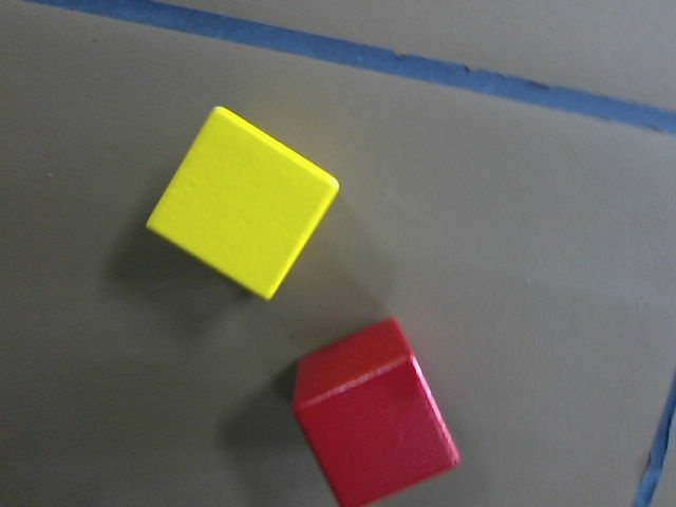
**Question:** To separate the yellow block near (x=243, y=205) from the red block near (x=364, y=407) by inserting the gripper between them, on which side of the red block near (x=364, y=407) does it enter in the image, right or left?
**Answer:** left

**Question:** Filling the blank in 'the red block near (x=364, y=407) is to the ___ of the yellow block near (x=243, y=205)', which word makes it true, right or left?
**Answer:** right

